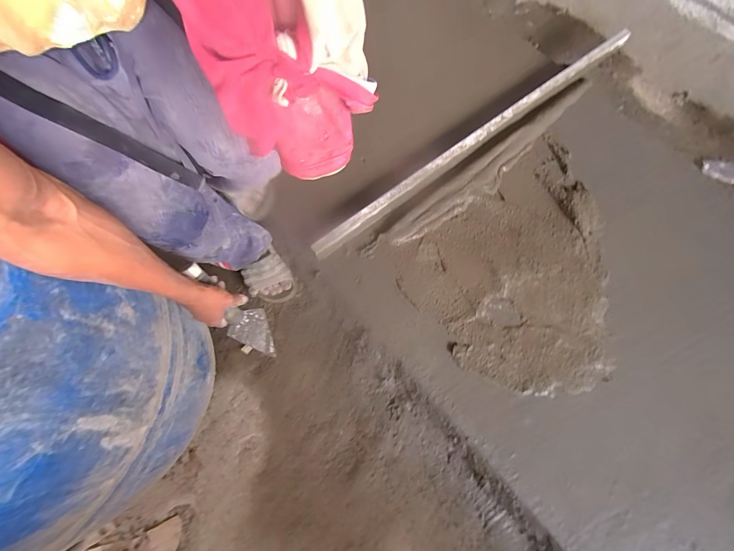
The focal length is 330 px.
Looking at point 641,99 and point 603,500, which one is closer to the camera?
point 603,500

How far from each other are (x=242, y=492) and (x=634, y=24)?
1.914m

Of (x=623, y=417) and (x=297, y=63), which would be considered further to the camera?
(x=623, y=417)

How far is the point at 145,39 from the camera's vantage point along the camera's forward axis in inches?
13.96

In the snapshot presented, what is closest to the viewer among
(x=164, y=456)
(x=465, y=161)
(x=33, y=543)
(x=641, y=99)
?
(x=33, y=543)

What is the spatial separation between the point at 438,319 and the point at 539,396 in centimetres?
28.3

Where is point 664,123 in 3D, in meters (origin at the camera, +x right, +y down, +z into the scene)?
(1.065, -0.542, 1.179)

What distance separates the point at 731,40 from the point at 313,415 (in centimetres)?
174.9

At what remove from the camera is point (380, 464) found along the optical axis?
0.768m

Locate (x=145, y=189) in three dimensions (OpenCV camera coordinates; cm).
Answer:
(-31.2, -12.0, 46.4)

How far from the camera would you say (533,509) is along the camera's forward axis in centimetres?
68.9

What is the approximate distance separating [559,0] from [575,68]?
52.7 cm

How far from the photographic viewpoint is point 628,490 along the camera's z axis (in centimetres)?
70.3

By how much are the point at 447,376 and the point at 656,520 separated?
50.8 centimetres

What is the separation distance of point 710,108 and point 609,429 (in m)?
1.253

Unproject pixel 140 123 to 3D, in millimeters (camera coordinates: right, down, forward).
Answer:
(-302, -202, 440)

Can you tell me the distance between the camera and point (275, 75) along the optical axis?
0.659ft

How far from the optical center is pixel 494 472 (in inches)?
28.29

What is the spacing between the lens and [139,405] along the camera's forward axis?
1.528 feet

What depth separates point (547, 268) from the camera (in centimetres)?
83.8

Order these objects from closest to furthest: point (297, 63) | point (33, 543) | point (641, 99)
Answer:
point (297, 63) → point (33, 543) → point (641, 99)

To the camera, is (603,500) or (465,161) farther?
(465,161)

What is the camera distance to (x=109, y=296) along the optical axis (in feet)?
1.416
